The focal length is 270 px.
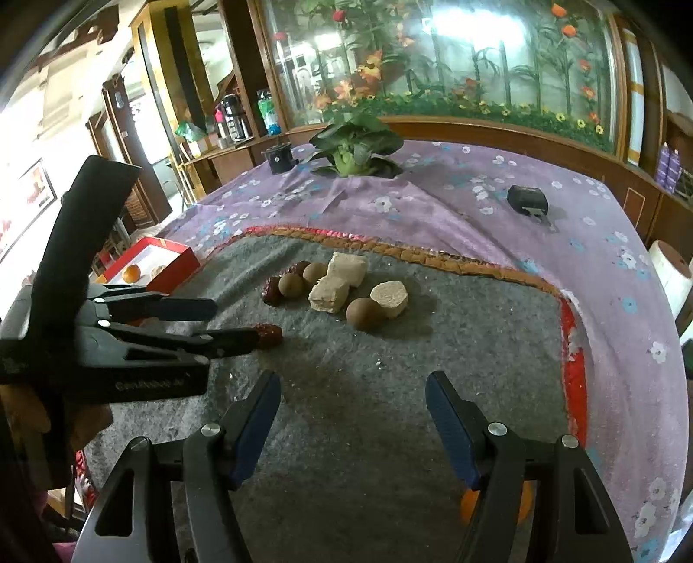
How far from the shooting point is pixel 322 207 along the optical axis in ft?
1.157

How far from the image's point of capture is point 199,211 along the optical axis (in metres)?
0.485

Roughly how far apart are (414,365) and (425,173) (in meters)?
0.362

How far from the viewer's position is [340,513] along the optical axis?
4.37 inches

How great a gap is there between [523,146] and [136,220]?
4.799m

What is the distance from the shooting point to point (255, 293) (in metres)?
0.246

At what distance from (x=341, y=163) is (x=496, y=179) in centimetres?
26.0

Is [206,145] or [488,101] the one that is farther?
[206,145]

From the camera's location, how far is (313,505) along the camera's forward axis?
0.116 m

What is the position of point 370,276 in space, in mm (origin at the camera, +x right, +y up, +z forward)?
(18, 27, 229)

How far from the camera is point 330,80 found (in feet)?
3.355

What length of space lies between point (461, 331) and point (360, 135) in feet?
1.132

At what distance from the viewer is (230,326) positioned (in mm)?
218

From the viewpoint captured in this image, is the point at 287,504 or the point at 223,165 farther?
the point at 223,165

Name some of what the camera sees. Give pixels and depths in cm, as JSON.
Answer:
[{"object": "leafy plant", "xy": [353, 145], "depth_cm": 36.2}, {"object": "small orange fruit", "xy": [470, 507], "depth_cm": 9.4}]

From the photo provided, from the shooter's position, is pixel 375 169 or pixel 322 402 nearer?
pixel 322 402

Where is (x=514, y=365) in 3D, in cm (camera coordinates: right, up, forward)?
(10.8, -3.7, 14.8)

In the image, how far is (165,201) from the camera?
2.922 metres
